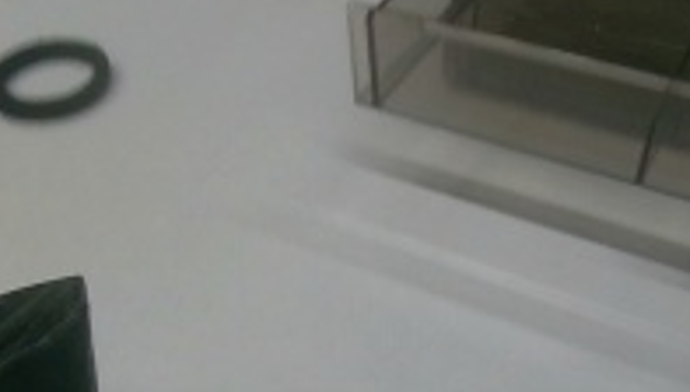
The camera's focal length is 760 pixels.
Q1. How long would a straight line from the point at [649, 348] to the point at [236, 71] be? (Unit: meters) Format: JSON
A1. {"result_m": 0.19}

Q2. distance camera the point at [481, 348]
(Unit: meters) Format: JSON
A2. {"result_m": 0.19}

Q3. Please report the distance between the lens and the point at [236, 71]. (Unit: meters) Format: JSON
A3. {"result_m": 0.30}

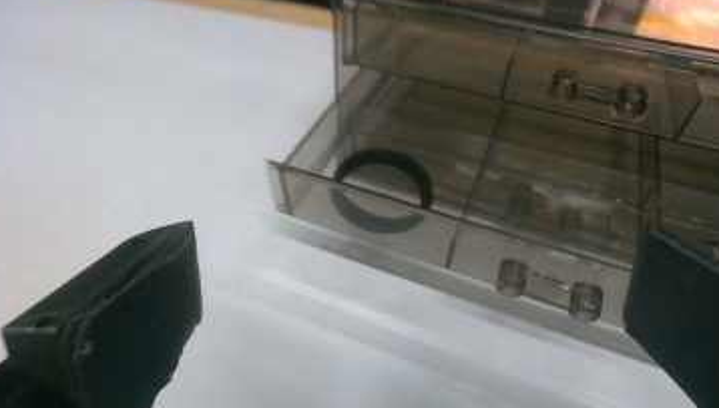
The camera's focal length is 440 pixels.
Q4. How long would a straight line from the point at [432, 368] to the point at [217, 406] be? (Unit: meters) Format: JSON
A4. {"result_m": 0.09}

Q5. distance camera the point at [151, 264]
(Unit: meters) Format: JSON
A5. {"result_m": 0.07}

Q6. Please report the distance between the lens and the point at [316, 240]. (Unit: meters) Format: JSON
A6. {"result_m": 0.23}

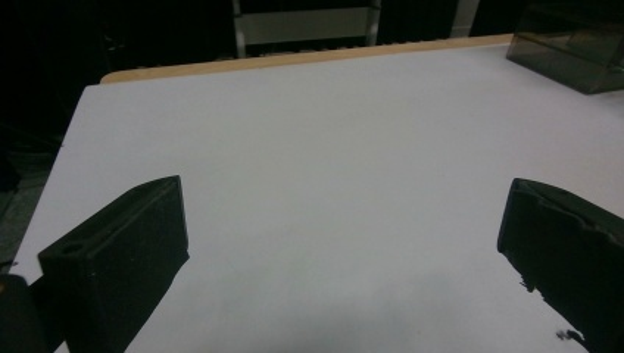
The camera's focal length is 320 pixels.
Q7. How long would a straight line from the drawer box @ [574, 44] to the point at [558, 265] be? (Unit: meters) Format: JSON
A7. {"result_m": 0.45}

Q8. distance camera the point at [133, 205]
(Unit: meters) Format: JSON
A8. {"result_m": 0.07}

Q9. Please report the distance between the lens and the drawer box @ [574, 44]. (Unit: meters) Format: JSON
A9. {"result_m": 0.39}

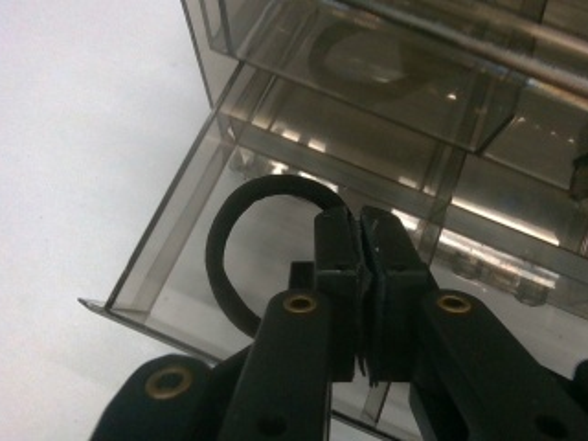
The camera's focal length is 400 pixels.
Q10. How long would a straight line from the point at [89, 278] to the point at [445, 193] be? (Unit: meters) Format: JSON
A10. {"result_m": 0.16}

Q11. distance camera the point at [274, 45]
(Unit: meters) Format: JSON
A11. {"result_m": 0.10}

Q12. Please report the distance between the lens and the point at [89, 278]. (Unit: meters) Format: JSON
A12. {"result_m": 0.16}

